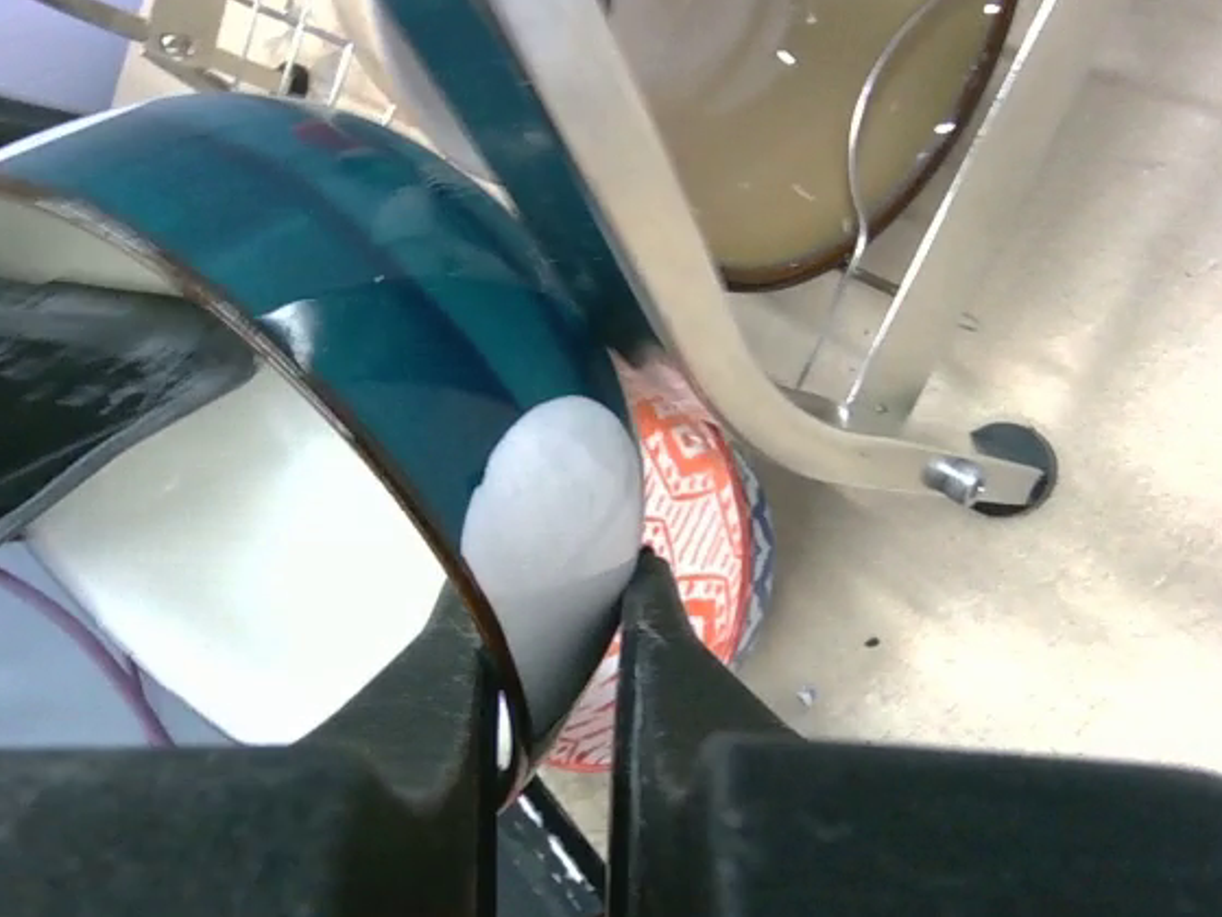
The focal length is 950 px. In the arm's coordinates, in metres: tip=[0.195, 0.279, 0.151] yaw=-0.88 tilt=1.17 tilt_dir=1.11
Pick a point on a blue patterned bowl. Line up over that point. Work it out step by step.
Blue patterned bowl: pixel (411, 463)
Where the gripper would land: (921, 569)
Offset right in the image ~ 0.028 m (as if seen from straight overhead; perspective puts the point's pixel left of the landing spot)
Offset up in the image ~ 0.010 m
Image right, in the arm's axes = (cos(yaw), sin(yaw)) = (cos(-0.88), sin(-0.88)) = (0.637, -0.771)
Image up, in the arm's axes = (-sin(yaw), cos(yaw)) = (0.771, 0.637)
Move = offset right * image right + offset up * image up = 0.028 * (0.637, -0.771) + 0.010 * (0.771, 0.637) = (0.026, -0.015) m
Target = tip + move = (0.195, 0.279) + (0.026, -0.015) = (0.221, 0.264) m
Distance to move = sqrt(0.026**2 + (-0.015)**2) = 0.030 m
Lined up to begin with (within 0.02 m)? 0.030 >= 0.02, so no
